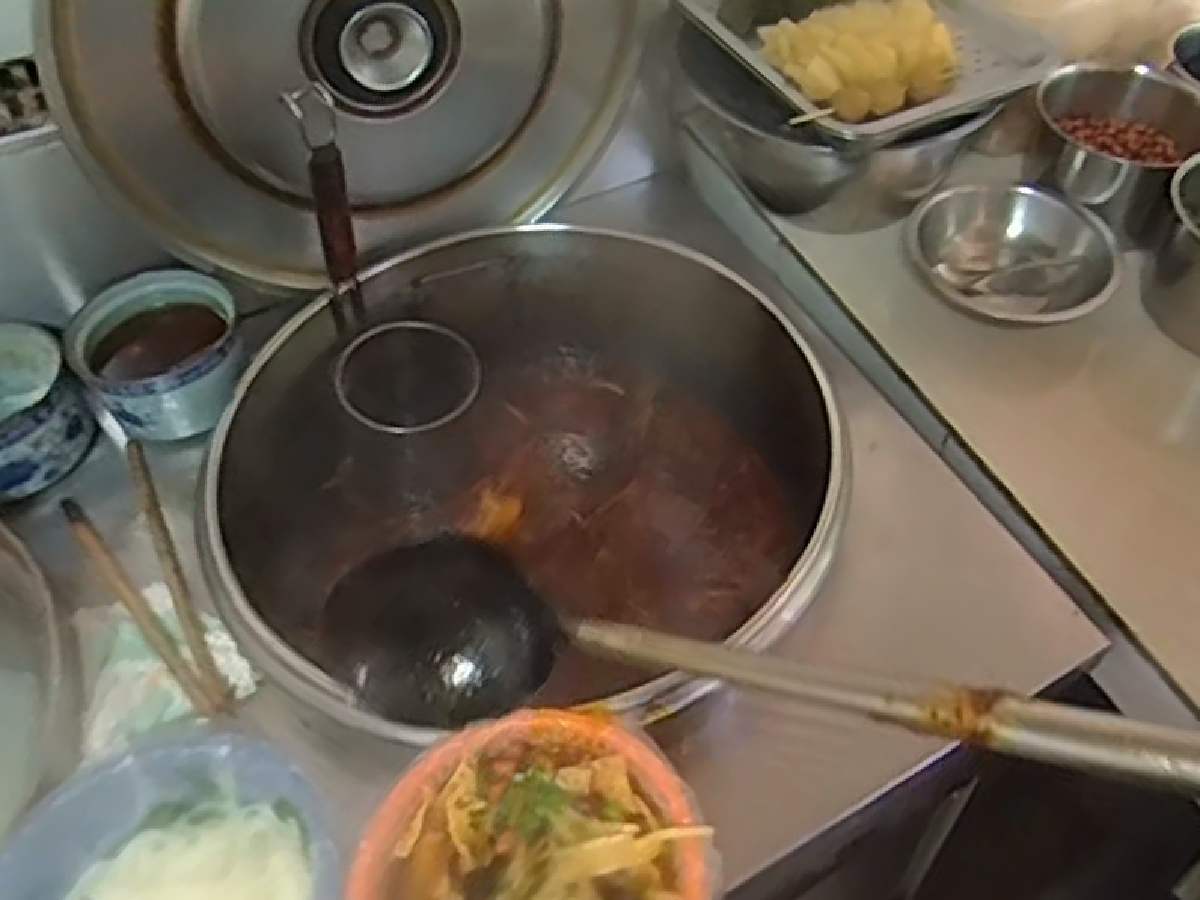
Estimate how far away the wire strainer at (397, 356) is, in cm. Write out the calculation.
Opposite edges: (287, 94), (468, 410)
Real size ≈ 28.6 cm
Apparent size = √((468 − 287)² + (410 − 94)²) = 364 px
Focal length ≈ 1040 px
Distance = focal length × real size / apparent size = 1040 × 28.6 / 364 = 81.7 cm
